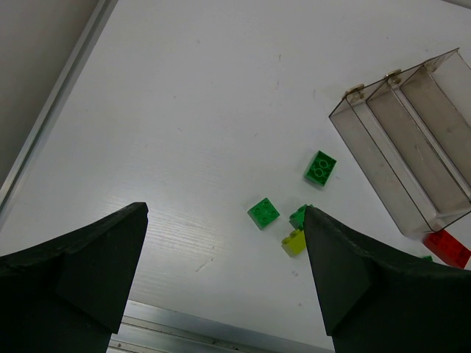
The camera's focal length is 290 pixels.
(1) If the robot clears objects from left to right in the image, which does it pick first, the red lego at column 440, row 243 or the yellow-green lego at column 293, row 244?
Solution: The yellow-green lego
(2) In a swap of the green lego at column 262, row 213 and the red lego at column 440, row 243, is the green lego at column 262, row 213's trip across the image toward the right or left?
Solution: Right
